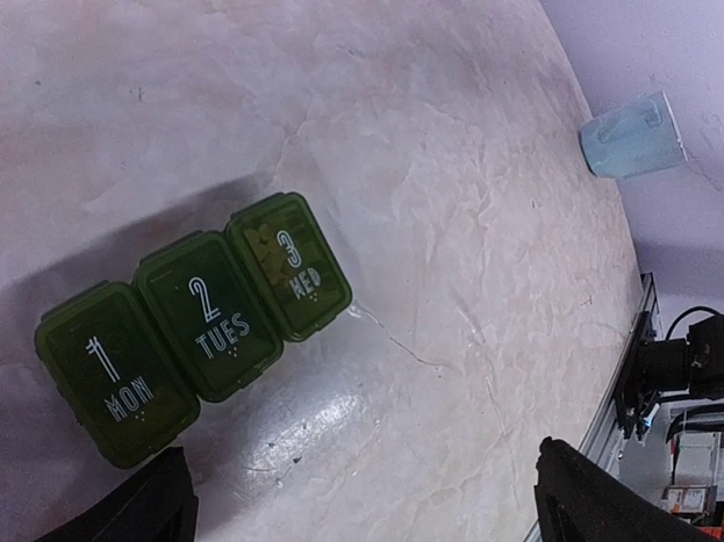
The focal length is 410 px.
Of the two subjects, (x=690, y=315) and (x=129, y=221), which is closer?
(x=129, y=221)

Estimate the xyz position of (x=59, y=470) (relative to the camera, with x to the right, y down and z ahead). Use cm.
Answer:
(-8.5, 5.6, 8.4)

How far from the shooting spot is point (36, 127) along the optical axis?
9.3 centimetres

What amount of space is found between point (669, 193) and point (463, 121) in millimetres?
477

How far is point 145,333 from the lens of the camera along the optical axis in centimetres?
8.8

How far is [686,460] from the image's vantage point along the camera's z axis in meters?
0.583

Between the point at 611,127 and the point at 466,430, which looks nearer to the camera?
the point at 466,430

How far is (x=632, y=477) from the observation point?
382 millimetres

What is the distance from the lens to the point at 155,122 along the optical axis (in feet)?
0.391

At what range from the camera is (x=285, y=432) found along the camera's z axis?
0.133 metres

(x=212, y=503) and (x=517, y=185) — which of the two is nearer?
(x=212, y=503)

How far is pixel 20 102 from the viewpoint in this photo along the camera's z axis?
89 mm

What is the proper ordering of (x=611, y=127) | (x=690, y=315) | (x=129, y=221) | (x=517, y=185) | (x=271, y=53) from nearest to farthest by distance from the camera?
1. (x=129, y=221)
2. (x=271, y=53)
3. (x=517, y=185)
4. (x=611, y=127)
5. (x=690, y=315)

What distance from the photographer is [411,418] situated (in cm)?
17.1

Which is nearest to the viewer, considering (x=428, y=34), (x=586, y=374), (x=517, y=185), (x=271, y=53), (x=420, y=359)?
(x=271, y=53)

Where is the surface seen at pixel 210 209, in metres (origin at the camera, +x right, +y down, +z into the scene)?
(-0.050, -0.020, 0.129)

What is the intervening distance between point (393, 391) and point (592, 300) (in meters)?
0.260

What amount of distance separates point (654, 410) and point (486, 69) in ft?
1.551

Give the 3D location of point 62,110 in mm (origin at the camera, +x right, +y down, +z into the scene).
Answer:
(-94, -50, 98)

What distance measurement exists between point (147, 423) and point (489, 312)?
0.183m

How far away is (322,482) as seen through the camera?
138 mm

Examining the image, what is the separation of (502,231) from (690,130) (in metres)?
0.470

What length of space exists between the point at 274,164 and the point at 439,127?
0.113m
